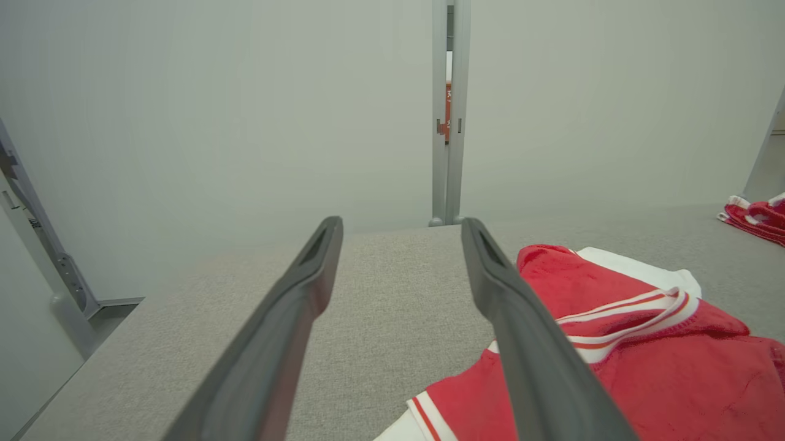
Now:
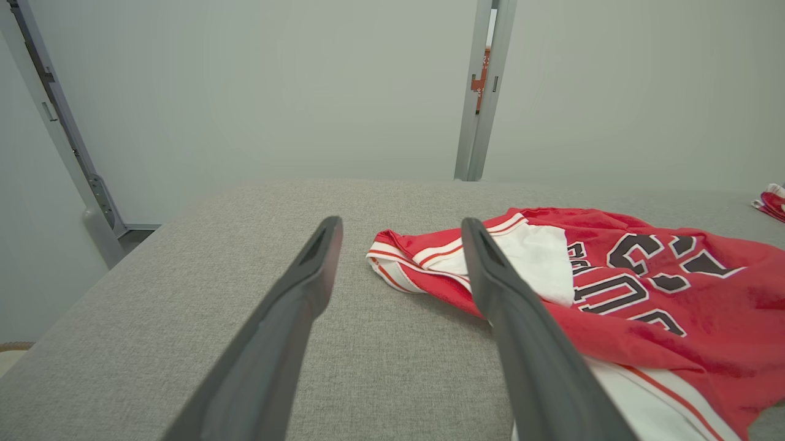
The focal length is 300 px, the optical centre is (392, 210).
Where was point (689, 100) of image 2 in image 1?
[642, 120]
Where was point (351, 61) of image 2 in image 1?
[317, 118]
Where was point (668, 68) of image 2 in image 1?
[617, 94]
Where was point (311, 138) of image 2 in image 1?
[286, 195]
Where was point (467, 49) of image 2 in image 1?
[427, 97]
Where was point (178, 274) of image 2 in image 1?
[145, 376]
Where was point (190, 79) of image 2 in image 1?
[158, 150]
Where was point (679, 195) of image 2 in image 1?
[647, 217]
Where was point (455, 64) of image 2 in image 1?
[419, 111]
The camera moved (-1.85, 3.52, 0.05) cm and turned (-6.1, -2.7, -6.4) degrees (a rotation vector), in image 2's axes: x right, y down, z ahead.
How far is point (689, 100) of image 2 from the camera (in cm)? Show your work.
Same point in image 1: (642, 120)
Lens distortion: too large to triangulate
Depth by eye ≈ 71.4 cm
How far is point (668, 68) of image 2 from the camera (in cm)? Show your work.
Same point in image 1: (617, 94)
Lens distortion: too large to triangulate
Depth by eye ≈ 67.8 cm
